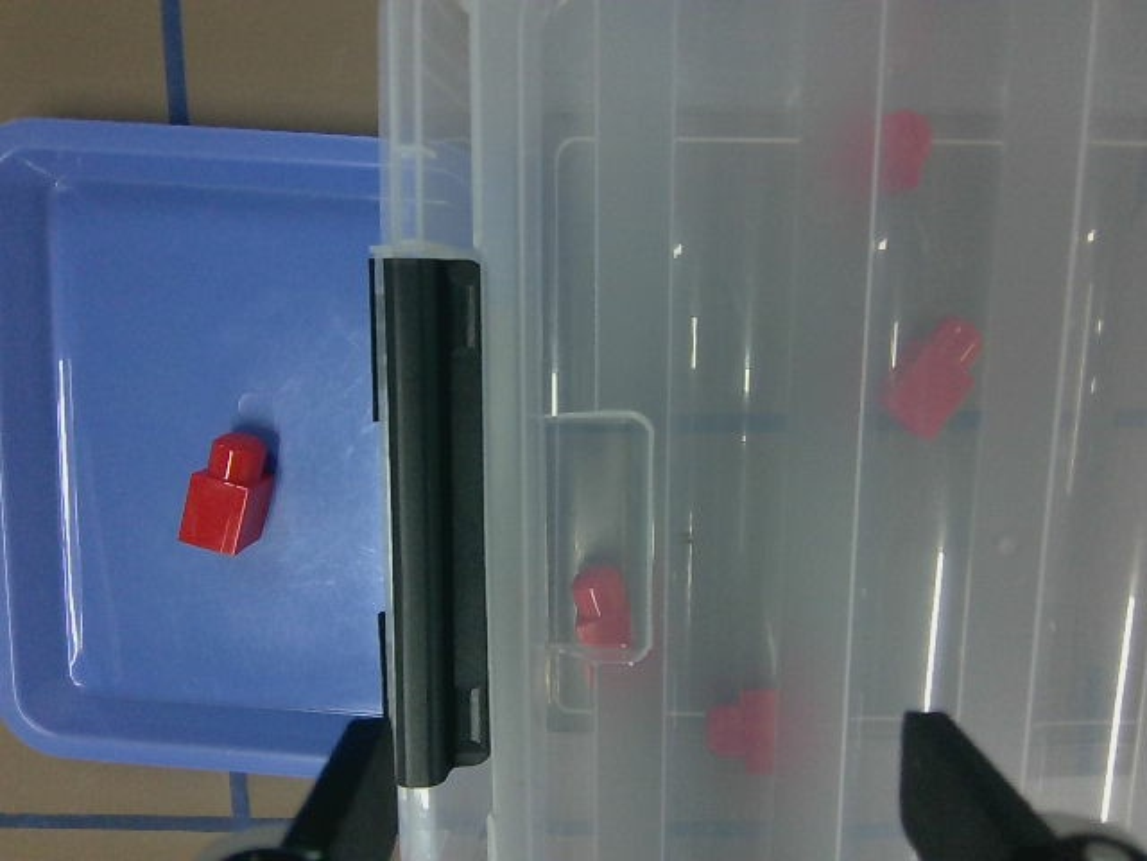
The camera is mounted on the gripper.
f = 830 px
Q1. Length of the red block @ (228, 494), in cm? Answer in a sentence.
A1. Lengthwise, the red block @ (228, 494) comes in at around 6 centimetres.

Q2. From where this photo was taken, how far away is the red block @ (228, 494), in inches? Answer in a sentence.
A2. The camera sees the red block @ (228, 494) at a depth of 16 inches.

